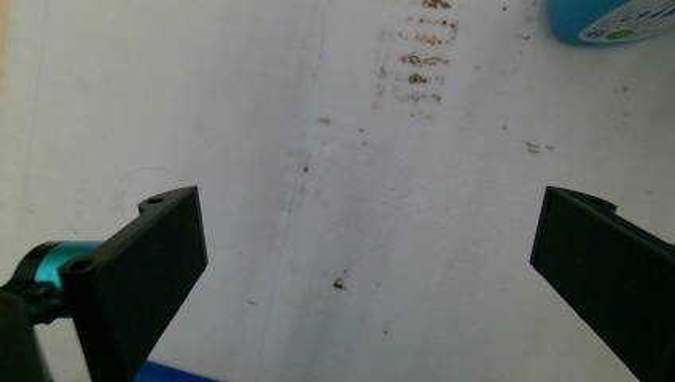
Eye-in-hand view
Q1. Estimate depth: the stained sheet at column 358, row 158.
A1. roughly 21.3cm

Q2. Check whether the surface at column 77, row 75 lies at a greater depth than the surface at column 620, row 333.
A2. yes

Q3. Am I right that the surface at column 287, row 336 is closer to the camera than the surface at column 187, row 260, or not?
A3. no

